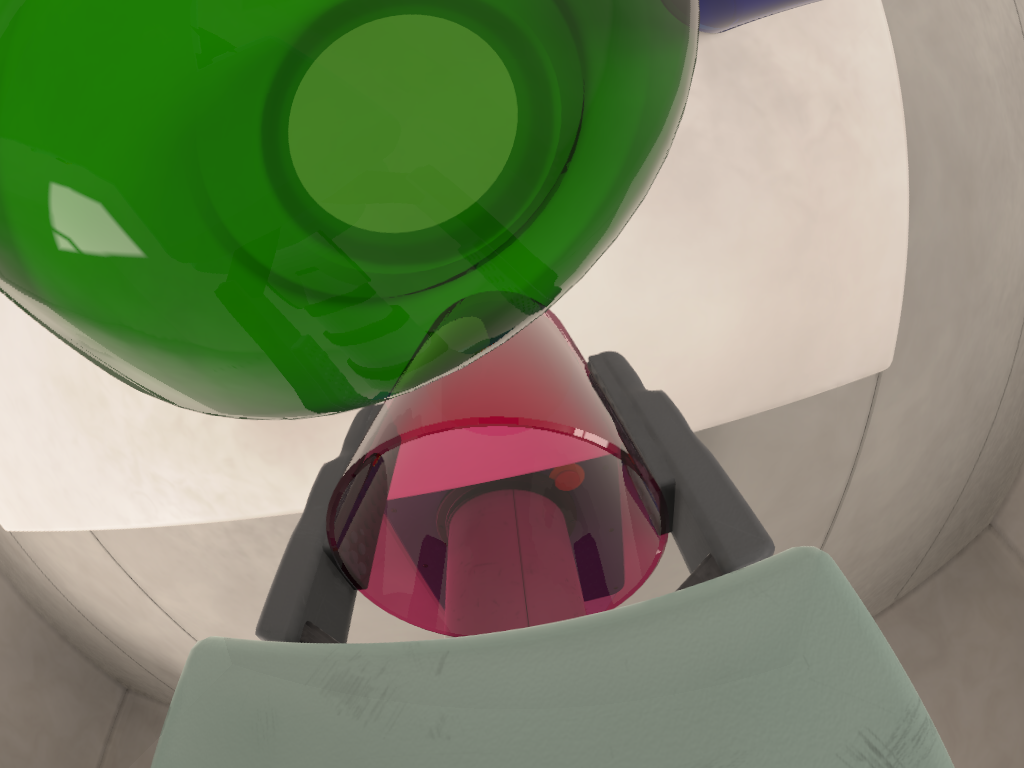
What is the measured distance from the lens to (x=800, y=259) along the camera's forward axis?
0.227 meters

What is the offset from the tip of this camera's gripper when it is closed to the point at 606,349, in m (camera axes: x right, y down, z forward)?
(0.065, -0.024, 0.115)

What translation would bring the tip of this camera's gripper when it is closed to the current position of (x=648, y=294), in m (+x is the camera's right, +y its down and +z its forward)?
(0.089, -0.056, 0.100)

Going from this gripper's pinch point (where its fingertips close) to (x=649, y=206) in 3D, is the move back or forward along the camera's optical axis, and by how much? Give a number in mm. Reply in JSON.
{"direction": "forward", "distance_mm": 75}

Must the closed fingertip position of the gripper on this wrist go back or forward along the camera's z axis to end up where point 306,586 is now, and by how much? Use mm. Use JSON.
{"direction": "back", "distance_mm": 70}

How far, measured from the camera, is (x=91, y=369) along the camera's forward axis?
22.1 centimetres

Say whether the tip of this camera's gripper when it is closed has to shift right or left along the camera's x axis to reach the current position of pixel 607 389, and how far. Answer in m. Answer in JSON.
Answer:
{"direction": "right", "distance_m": 0.032}

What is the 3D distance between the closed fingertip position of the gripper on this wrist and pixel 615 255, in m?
0.134

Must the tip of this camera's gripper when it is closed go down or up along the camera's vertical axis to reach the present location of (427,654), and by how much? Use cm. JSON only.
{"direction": "down", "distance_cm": 2.6}

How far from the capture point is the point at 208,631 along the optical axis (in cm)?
115.7

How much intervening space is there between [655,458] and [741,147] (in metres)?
0.222

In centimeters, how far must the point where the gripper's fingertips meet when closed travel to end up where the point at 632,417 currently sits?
5.5

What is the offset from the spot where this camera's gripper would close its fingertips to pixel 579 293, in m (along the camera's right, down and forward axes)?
(0.046, -0.055, 0.097)

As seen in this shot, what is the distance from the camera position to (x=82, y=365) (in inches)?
8.58

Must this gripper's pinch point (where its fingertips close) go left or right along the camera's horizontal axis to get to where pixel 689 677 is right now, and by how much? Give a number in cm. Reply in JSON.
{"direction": "right", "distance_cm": 2.3}

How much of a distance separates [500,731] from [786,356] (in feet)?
1.035

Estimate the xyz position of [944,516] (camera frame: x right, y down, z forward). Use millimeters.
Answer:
(2412, 739, 1309)

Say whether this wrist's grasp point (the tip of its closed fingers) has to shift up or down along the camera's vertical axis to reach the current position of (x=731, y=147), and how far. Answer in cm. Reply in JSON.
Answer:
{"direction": "up", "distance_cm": 14.3}

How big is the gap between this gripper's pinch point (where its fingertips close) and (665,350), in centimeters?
16.0

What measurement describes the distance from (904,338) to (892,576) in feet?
6.079
